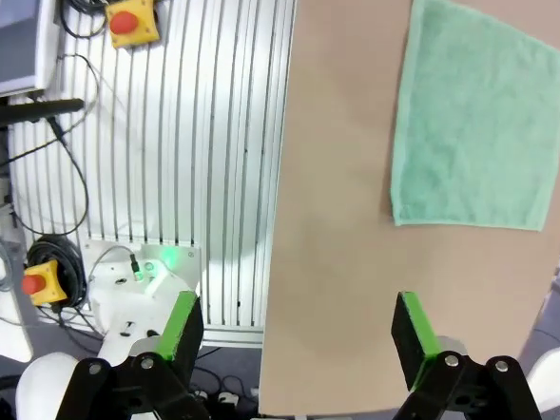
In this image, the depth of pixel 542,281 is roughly 22 inches.
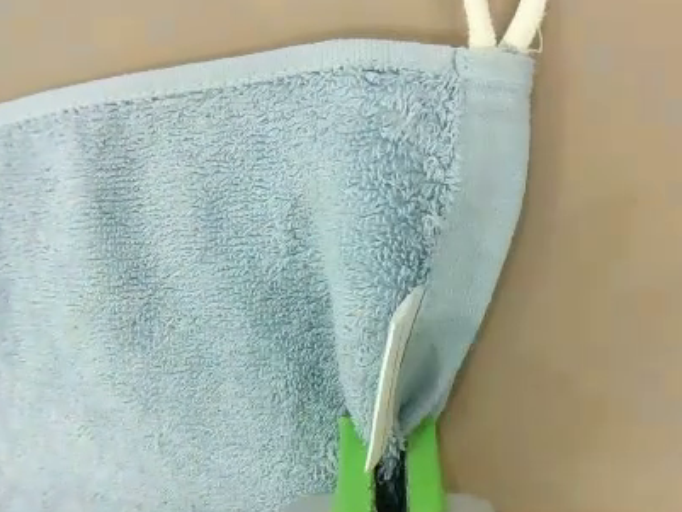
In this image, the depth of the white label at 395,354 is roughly 5 inches.
